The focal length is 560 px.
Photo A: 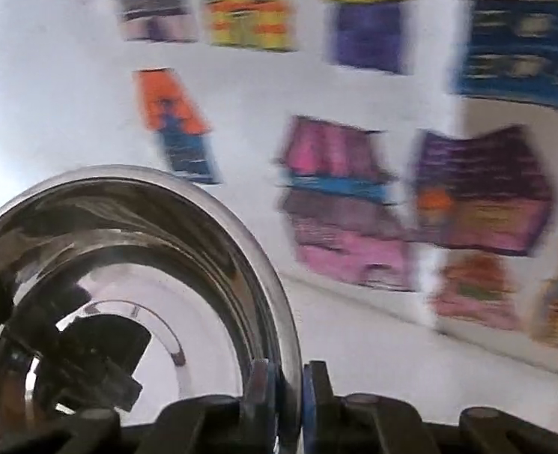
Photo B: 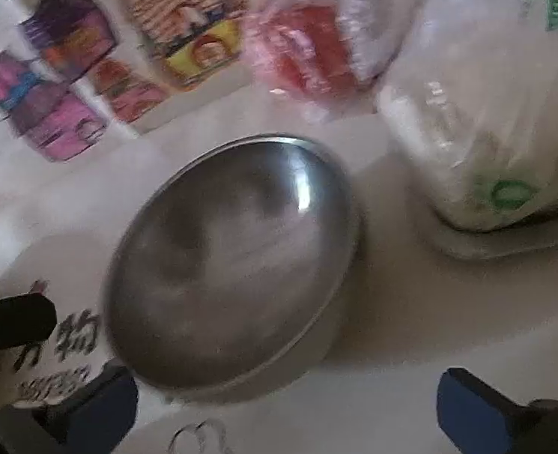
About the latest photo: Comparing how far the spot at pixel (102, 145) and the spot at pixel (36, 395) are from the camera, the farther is the spot at pixel (102, 145).
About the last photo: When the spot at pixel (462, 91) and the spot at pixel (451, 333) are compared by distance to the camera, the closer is the spot at pixel (462, 91).
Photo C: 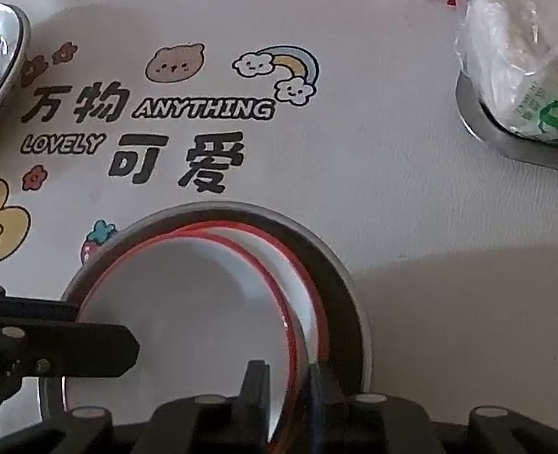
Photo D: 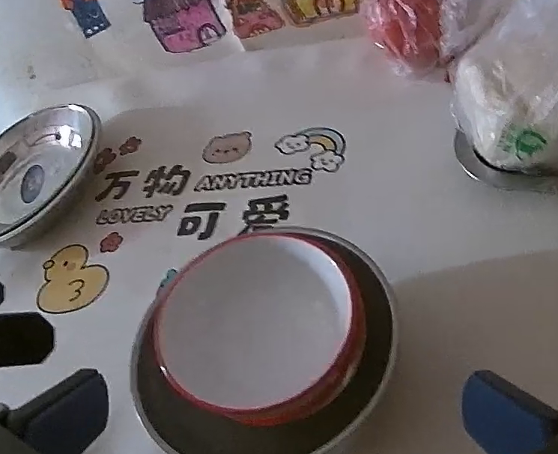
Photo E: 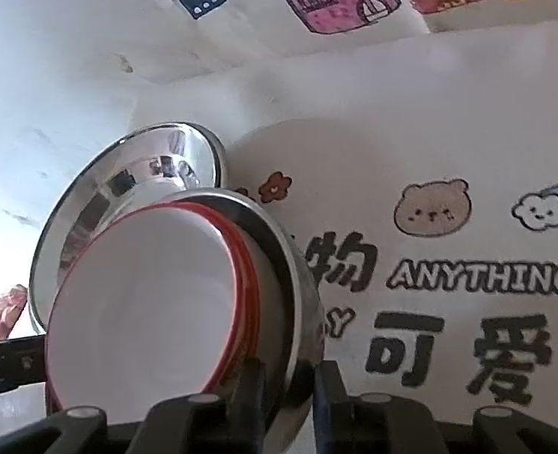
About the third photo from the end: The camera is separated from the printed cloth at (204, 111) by 31 cm.
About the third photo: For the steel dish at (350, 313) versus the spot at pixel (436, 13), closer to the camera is the steel dish at (350, 313).
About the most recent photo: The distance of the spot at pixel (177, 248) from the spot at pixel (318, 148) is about 16 cm.
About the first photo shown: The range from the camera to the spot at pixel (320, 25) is 19 cm.
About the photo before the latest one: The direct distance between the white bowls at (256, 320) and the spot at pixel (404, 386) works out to 8 cm.
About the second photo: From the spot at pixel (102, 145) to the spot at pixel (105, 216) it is 8 cm.
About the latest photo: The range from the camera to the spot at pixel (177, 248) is 18 cm.
